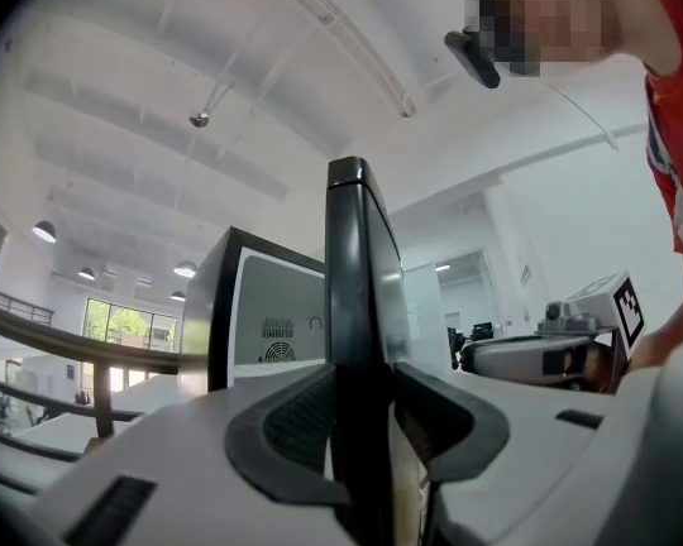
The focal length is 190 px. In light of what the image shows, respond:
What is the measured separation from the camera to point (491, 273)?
2495 millimetres

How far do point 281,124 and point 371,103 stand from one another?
1.142m

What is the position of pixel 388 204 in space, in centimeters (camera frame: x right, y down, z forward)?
(44.2, -66.3, 171.8)

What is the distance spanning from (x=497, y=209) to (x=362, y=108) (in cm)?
216.2

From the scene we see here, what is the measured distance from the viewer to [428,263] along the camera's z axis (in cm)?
335.9

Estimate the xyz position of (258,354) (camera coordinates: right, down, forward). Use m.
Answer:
(-0.195, 0.188, 0.414)

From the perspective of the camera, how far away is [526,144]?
2.887 feet

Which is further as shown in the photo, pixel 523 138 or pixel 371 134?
pixel 371 134

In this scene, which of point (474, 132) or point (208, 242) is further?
point (208, 242)

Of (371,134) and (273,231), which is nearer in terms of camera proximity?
(371,134)

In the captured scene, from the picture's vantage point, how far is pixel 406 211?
164.5cm

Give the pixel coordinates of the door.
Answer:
(348, 268)

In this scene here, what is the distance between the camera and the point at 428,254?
3.394 m

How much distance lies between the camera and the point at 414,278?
3507 mm

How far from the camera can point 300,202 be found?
119.10 inches

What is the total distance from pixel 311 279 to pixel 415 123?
2.337 meters

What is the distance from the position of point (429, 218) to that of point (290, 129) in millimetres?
2869

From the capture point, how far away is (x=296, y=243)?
2765mm
